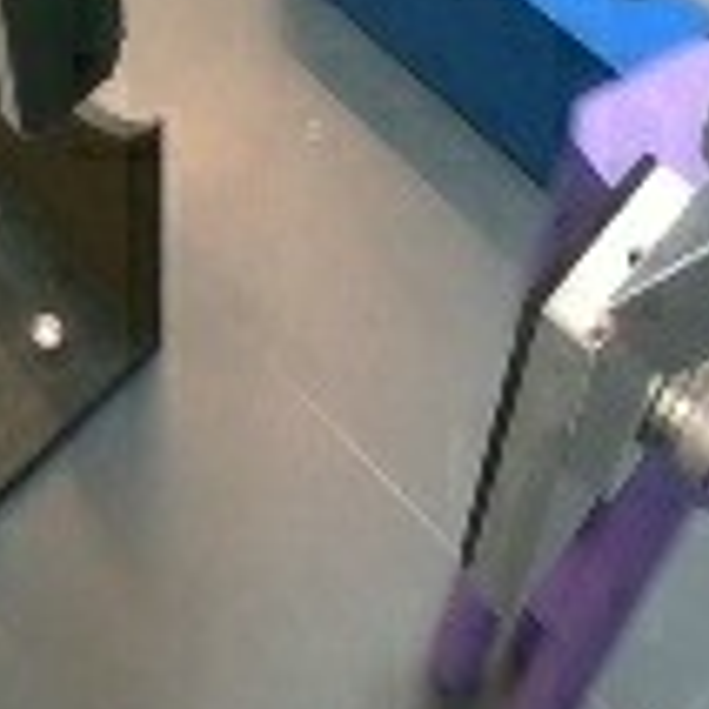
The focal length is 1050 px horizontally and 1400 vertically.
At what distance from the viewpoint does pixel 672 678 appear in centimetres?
31.8

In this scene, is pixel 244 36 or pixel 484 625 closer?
pixel 484 625

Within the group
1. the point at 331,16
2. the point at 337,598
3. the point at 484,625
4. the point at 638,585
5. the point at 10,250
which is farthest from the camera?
the point at 331,16

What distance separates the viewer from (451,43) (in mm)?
417

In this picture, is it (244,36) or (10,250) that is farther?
(244,36)

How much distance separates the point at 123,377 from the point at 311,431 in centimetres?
6.3

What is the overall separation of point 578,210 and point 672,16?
21.5cm

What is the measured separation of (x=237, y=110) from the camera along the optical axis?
412mm

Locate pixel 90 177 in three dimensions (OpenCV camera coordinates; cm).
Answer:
(-8.2, -4.1, 32.1)

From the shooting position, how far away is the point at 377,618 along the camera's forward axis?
31.3 cm

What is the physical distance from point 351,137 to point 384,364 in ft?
0.279

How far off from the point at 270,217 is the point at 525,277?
9.3 centimetres

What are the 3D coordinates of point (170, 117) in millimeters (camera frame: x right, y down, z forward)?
(-71, -69, 405)

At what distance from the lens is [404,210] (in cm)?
39.8

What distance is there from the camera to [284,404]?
34.6cm

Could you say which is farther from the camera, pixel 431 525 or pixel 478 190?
pixel 478 190

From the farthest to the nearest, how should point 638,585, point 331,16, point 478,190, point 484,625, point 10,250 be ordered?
1. point 331,16
2. point 478,190
3. point 10,250
4. point 484,625
5. point 638,585

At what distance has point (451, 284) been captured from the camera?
1.258 feet

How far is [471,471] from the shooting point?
0.345 meters

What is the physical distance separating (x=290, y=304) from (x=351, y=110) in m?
0.081

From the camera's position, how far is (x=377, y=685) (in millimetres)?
302

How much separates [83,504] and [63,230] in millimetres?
76

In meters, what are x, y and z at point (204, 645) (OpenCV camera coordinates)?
(-0.044, 0.064, 0.299)
